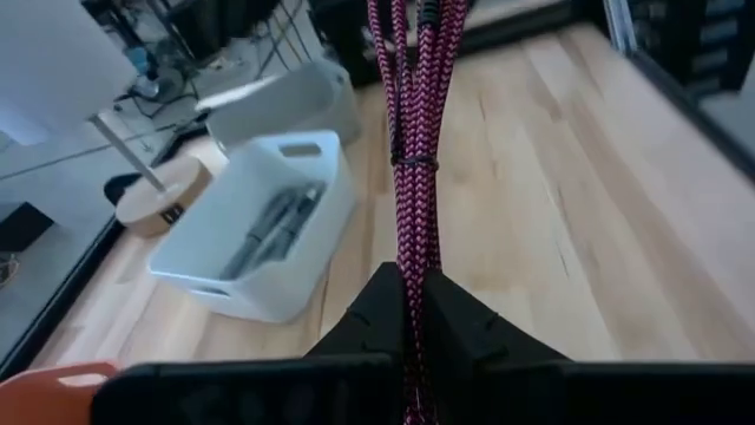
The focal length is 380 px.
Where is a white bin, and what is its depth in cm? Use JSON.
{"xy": [278, 161], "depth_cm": 45.9}
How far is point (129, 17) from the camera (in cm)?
367.6
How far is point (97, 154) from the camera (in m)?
3.34
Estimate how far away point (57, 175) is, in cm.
330.0
